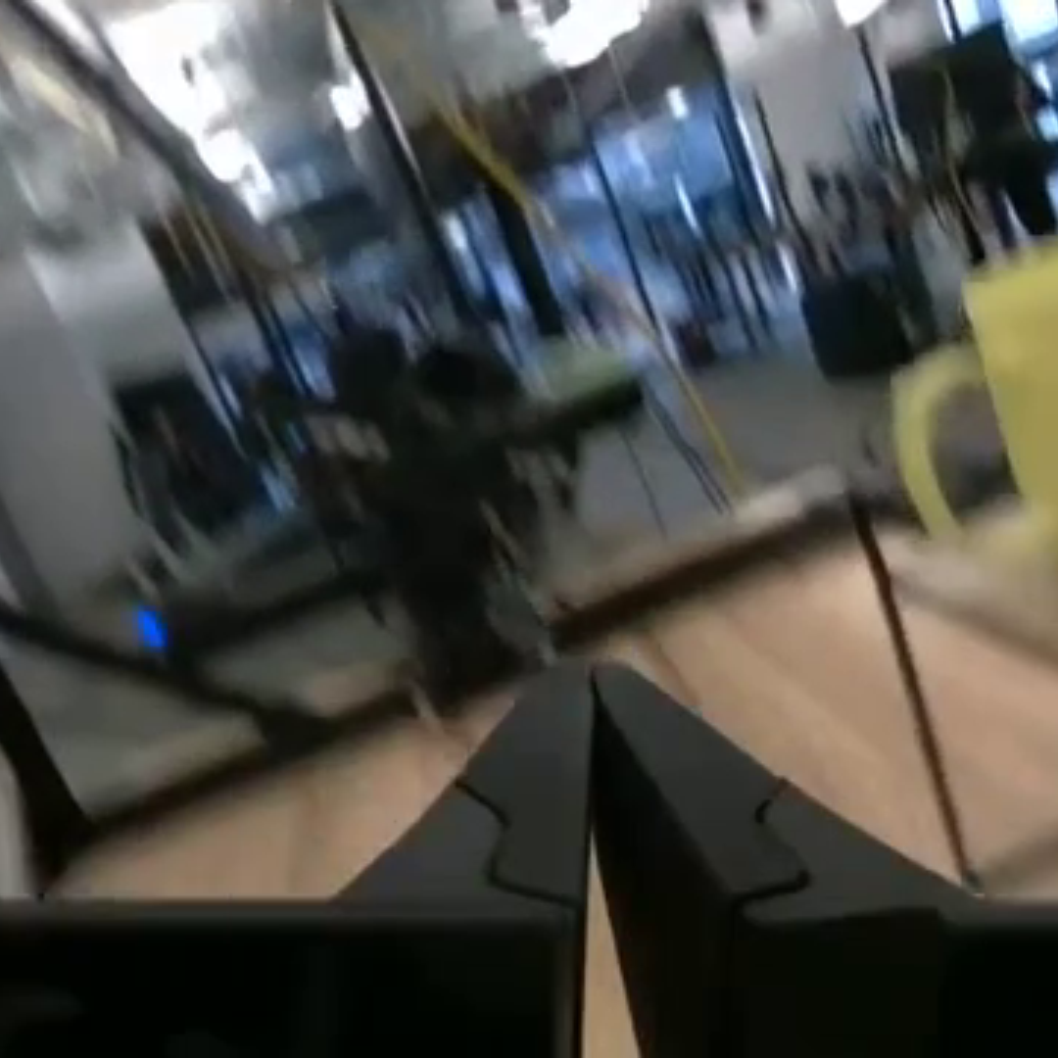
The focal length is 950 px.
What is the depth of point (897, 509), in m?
0.798
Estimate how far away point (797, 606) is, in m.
0.713
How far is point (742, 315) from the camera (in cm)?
486.4
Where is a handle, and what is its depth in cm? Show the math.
Position in the image: (947, 371)
Edge pixels: (918, 511), (944, 349)
Apparent span = sqrt((944 - 918)^2 + (511 - 349)^2) = 164 px
True span ≈ 4.8 cm
Depth = focal length * true span / apparent span = 950 * 4.8 / 164 = 27.8 cm
